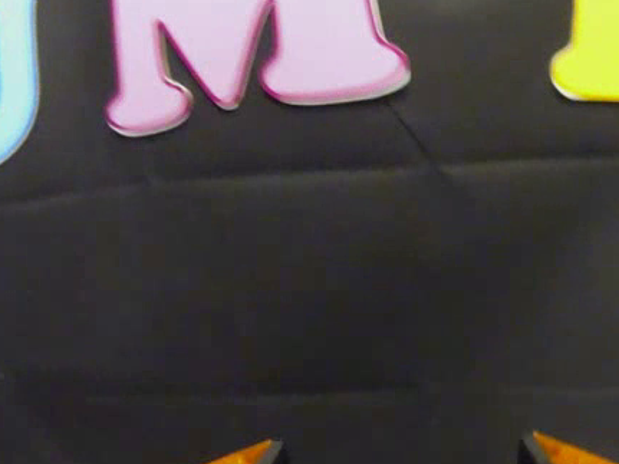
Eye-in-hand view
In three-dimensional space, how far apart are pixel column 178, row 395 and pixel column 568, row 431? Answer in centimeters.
61.8 cm
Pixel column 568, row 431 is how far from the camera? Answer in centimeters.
60.2 cm
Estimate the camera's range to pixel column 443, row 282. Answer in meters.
0.534 m
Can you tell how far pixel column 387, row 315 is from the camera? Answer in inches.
22.1 in
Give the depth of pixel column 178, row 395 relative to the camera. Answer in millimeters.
669 mm
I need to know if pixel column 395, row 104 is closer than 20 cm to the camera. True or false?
false
